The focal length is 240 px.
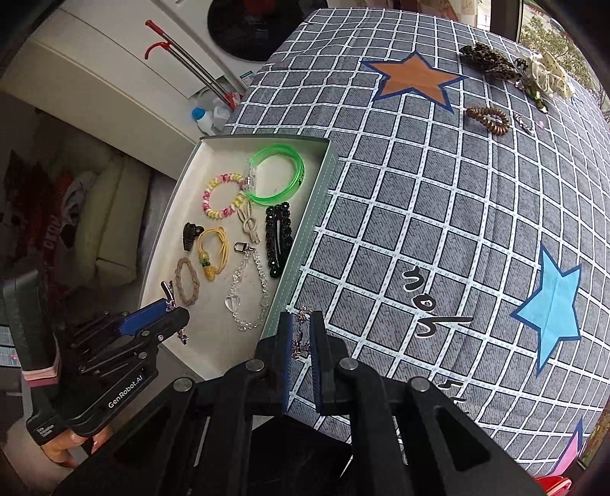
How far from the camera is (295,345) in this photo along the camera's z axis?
0.23 meters

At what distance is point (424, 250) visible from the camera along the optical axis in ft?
0.65

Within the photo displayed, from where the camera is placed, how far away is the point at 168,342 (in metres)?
0.27

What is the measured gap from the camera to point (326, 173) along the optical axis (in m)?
0.22

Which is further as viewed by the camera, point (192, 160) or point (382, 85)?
point (192, 160)

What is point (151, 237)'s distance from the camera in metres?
1.18

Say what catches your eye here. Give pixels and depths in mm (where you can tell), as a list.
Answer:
- brown coil hair tie (490,118)
- leopard scrunchie (490,61)
- tray wall (305,237): 226 mm
- cream bow (549,73)

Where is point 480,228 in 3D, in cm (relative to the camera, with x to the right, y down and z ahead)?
(17.7, -3.1, 17.8)

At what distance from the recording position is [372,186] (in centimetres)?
22.6

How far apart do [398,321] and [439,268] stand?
0.207ft

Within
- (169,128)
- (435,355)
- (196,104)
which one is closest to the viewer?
(435,355)

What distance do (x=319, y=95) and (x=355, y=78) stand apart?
0.06 meters

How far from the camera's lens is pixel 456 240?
0.19 metres

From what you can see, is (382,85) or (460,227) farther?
(382,85)

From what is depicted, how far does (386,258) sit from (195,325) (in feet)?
0.79

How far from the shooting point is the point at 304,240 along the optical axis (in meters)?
0.23

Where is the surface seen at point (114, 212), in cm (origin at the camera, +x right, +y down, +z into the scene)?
(-88.8, -23.0, 85.3)

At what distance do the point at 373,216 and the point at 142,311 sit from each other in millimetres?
240
